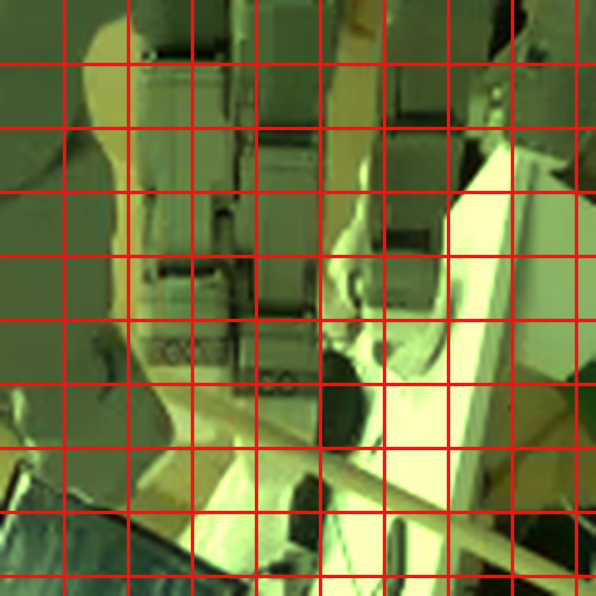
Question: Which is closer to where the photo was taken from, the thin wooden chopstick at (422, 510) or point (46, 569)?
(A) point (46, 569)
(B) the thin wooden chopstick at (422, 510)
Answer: B

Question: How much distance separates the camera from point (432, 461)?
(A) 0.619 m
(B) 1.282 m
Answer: A

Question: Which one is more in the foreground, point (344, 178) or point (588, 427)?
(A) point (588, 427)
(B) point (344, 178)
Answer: A

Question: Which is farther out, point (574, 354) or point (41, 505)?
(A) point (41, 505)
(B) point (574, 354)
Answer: A

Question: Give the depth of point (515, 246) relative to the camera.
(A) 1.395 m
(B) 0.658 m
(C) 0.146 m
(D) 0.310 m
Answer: B

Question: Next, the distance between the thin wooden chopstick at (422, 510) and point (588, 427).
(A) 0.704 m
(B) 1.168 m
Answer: B

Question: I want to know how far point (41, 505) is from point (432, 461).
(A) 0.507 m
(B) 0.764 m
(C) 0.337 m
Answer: A

